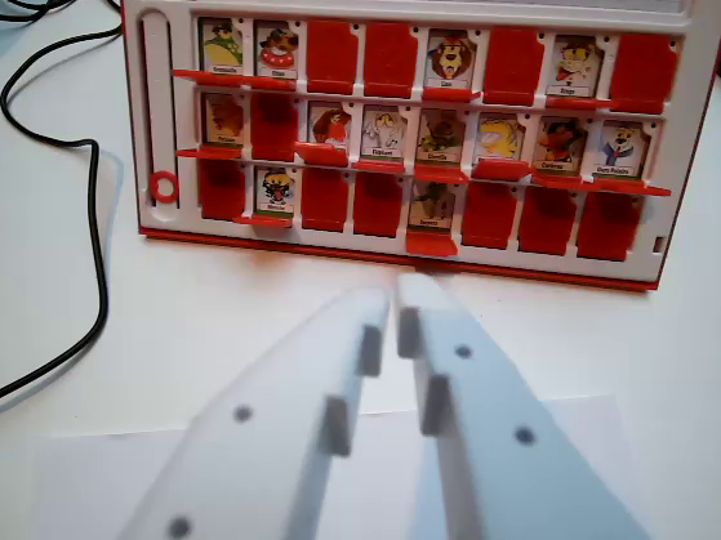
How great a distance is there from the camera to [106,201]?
29.9 centimetres

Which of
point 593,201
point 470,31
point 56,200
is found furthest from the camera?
point 56,200

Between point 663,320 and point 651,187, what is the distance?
0.077m

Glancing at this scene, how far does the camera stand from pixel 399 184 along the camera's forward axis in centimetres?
25.4

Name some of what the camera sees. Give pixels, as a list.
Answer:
- red ring slider [164,186]

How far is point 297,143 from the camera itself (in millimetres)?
249

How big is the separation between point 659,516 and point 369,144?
22.9 centimetres

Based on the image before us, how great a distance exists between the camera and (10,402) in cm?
23.8

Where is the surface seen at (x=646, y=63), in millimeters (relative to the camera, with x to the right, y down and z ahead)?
(141, -102, 219)

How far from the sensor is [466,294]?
267 millimetres

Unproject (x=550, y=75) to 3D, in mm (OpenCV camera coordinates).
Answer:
(96, -99, 225)

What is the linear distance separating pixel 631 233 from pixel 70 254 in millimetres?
336

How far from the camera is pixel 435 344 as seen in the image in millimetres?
84

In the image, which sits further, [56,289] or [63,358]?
[56,289]

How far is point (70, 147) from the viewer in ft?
1.040

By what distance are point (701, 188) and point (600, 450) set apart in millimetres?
196

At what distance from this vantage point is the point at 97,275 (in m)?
0.268

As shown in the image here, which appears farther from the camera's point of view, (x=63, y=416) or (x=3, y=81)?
(x=3, y=81)
